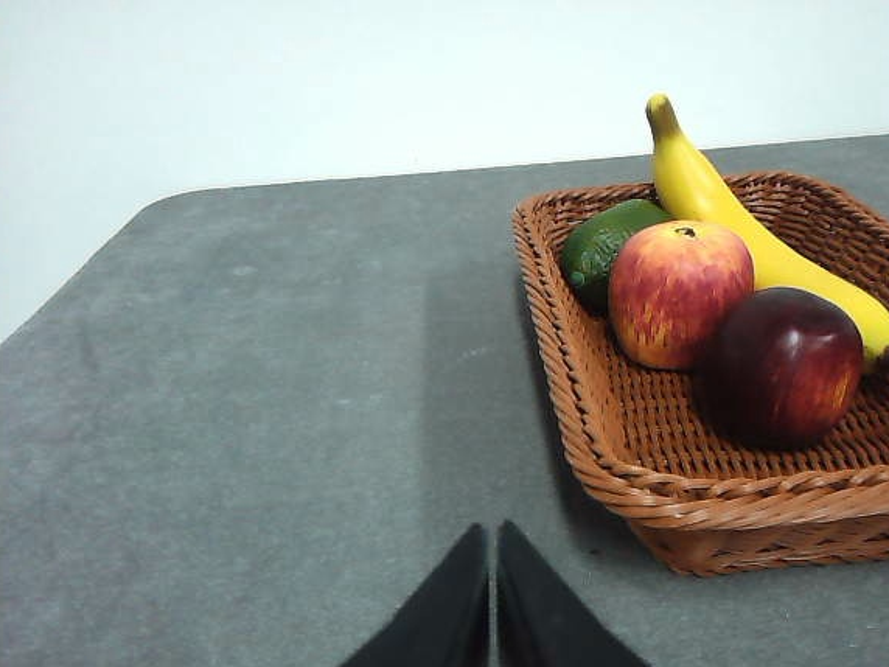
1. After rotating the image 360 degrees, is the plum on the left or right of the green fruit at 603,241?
right
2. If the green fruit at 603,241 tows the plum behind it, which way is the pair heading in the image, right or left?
left
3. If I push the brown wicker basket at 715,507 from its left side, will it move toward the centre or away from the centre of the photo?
away from the centre
